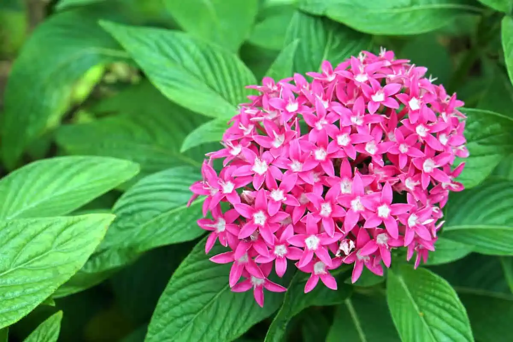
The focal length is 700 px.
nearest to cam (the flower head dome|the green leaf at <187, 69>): flower head dome
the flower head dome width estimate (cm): 8.3
